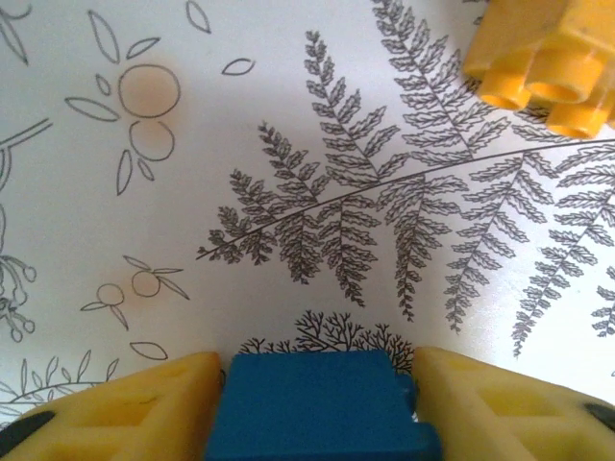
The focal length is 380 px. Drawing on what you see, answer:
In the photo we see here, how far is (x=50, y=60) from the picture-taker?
0.251 feet

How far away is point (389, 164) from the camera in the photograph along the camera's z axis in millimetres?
83

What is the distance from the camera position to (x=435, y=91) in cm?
8.0

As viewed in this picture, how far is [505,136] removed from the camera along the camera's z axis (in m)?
0.083

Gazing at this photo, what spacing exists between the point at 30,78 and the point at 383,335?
0.097m

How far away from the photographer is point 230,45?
77mm

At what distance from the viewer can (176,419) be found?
6.5 cm

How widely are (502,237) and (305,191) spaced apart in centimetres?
4.8

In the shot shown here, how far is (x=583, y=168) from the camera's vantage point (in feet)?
0.279

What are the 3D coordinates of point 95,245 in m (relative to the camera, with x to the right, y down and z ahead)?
(-0.050, 0.003, 0.086)

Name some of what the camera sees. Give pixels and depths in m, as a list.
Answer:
- blue brick (317, 418): 0.075 m
- cloth (288, 144): 0.082 m
- orange brick (543, 52): 0.055 m

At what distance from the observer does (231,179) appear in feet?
0.273

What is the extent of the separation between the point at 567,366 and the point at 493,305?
2.8 cm

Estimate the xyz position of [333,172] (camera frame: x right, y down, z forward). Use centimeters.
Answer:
(0.5, -1.3, 8.3)
